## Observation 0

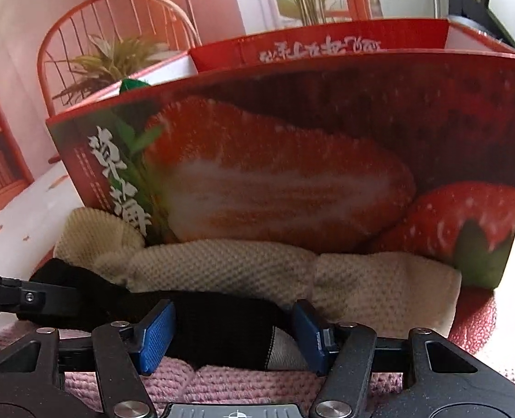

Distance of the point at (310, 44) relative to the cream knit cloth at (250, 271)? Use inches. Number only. 10.4
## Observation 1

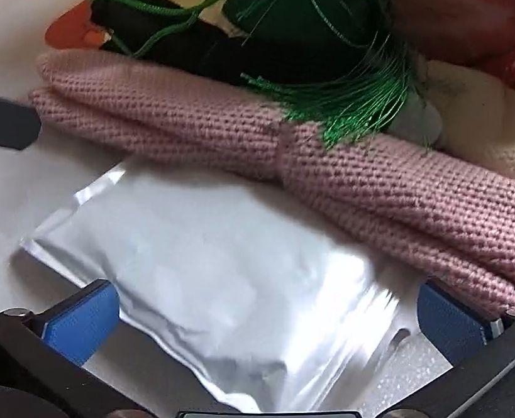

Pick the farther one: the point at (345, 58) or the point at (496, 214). point at (345, 58)
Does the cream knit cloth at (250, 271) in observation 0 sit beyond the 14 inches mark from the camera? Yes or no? no
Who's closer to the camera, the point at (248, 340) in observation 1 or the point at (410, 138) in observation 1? point at (248, 340) in observation 1
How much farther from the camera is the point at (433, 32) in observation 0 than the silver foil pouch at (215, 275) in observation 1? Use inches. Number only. 3.9
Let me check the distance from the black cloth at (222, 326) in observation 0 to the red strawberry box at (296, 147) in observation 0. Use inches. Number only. 3.6
